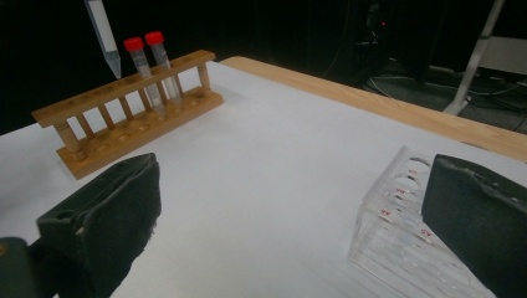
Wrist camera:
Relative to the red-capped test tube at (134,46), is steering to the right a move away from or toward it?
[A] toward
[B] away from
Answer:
B
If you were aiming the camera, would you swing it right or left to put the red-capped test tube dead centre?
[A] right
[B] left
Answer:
B
